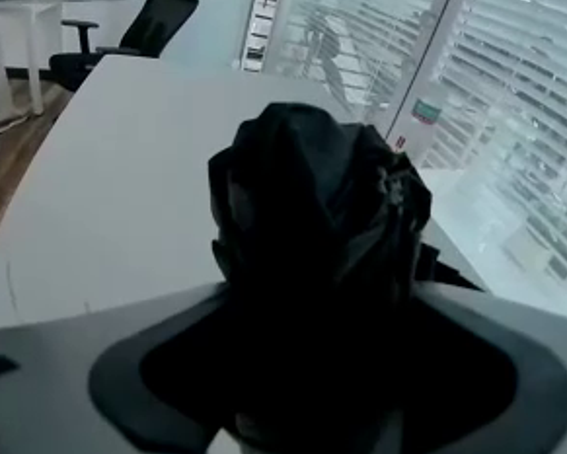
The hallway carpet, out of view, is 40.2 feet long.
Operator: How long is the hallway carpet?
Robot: The hallway carpet is 40.2 feet long.
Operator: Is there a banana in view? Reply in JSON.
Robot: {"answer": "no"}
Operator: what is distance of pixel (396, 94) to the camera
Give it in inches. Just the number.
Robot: 20.8
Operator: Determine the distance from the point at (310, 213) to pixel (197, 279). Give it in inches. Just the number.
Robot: 10.1
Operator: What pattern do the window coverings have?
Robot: Horizontal slats
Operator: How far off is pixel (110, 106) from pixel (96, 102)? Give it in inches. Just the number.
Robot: 1.1
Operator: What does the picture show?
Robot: A gripper holds a dark, crumpled fabric item above a white table in an office with a black chair and window blinds.
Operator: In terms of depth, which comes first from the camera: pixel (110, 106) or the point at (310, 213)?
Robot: point at (310, 213)
